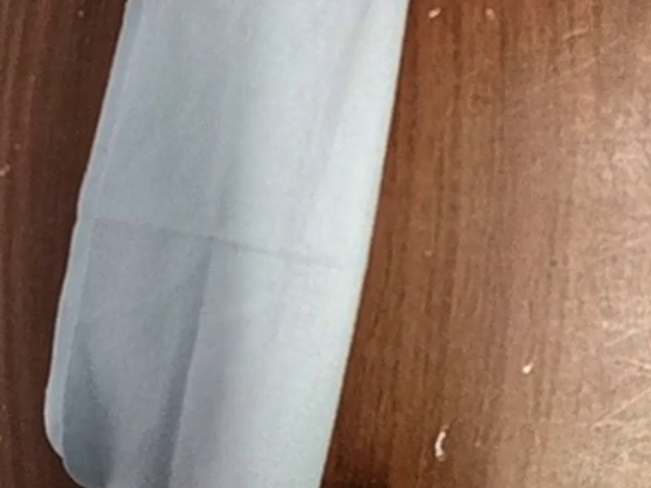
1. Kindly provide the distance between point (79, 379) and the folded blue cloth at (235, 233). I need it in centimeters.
5.2 cm
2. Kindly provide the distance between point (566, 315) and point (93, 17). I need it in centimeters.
13.3 cm
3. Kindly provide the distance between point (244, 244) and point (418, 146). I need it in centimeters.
4.2 cm
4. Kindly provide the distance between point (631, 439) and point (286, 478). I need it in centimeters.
7.3 cm
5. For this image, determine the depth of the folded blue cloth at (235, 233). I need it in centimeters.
12.2 cm
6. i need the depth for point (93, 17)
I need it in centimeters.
13.4 cm
